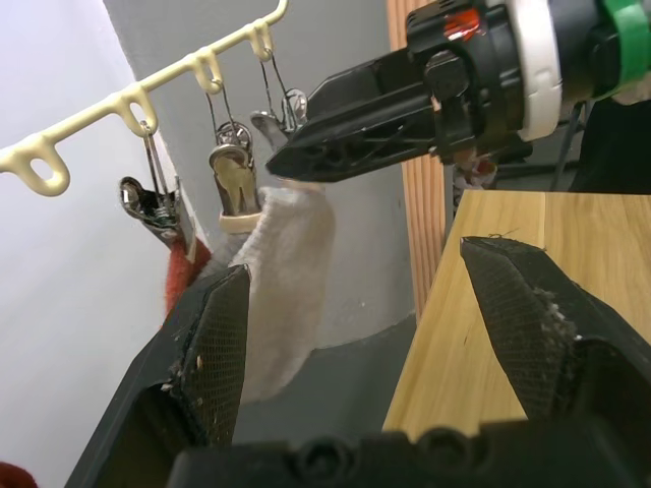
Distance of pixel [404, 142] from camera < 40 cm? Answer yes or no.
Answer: Yes.
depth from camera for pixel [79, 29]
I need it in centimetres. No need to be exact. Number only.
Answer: 77
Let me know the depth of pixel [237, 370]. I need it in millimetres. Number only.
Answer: 88
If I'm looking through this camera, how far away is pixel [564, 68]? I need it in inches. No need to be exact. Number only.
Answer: 5
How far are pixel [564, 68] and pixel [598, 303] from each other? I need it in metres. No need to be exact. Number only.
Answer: 0.10
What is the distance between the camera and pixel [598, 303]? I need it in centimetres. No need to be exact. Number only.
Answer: 7
